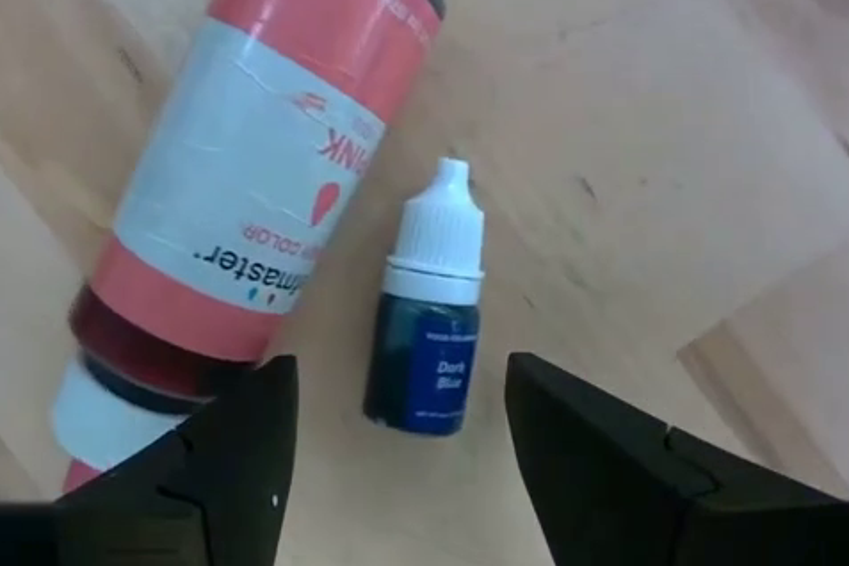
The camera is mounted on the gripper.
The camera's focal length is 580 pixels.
In image space, the end effector points at the small bottle at pixel 424,344 after moving up.
